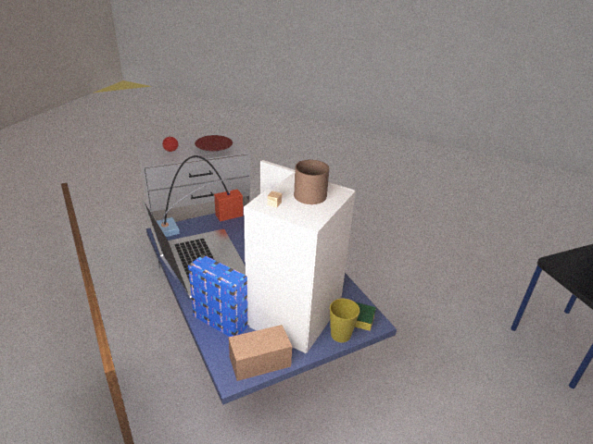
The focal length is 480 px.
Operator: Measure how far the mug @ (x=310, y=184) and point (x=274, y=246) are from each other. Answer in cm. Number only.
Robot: 19
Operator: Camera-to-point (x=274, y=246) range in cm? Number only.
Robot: 123
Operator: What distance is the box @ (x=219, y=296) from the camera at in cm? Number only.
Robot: 135
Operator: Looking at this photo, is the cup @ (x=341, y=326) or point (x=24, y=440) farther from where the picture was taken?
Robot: point (x=24, y=440)
